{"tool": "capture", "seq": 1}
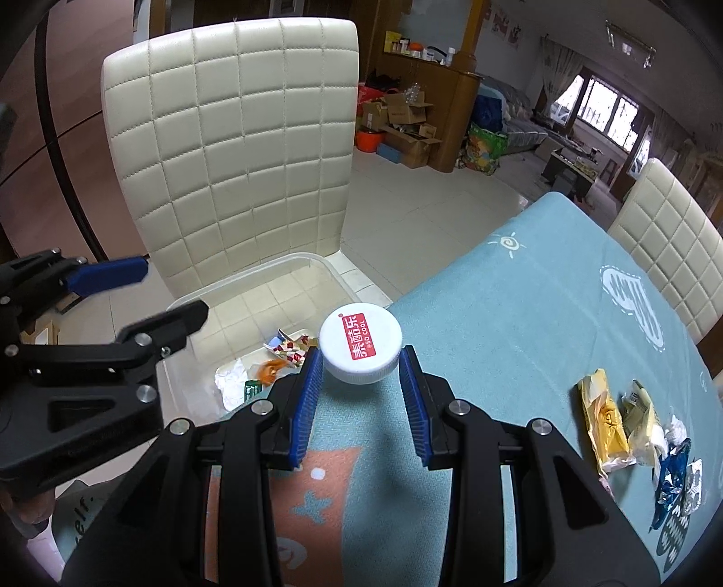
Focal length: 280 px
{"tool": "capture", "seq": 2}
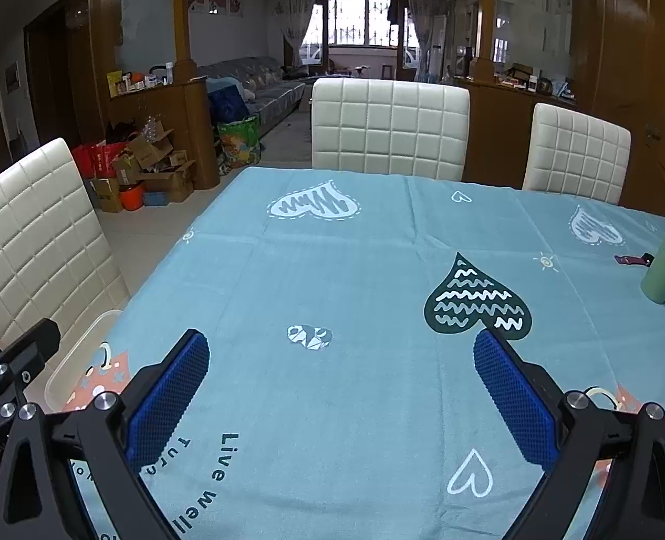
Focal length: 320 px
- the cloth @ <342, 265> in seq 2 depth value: 0.457m
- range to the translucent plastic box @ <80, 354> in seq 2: 0.502m
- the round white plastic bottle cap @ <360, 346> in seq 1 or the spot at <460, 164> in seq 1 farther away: the spot at <460, 164> in seq 1
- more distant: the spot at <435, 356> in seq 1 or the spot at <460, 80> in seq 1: the spot at <460, 80> in seq 1
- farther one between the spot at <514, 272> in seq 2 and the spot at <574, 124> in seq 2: the spot at <574, 124> in seq 2
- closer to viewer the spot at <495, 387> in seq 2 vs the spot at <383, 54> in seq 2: the spot at <495, 387> in seq 2
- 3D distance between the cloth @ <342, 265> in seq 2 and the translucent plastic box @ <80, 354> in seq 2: 0.570m
